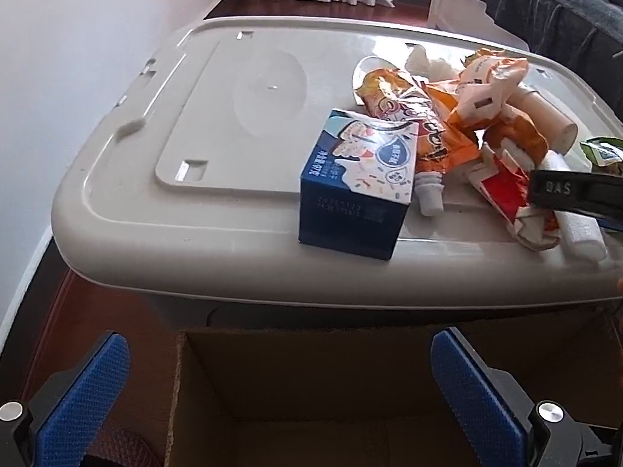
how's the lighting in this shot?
The lid on top is brightly lit with some glare, while the area below it is dim.
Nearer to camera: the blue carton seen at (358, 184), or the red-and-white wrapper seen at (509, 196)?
the blue carton
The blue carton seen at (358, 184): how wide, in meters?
0.052 m
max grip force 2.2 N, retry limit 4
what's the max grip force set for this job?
2.2 N
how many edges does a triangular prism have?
9 edges
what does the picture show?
A gripper is facing a pale plastic lid with a small carton and a pile of wrappers and tubes on it, with an open cardboard box below.
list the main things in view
blue box, crumpled wrappers, white tubes, plastic lid, cardboard box, gripper fingers
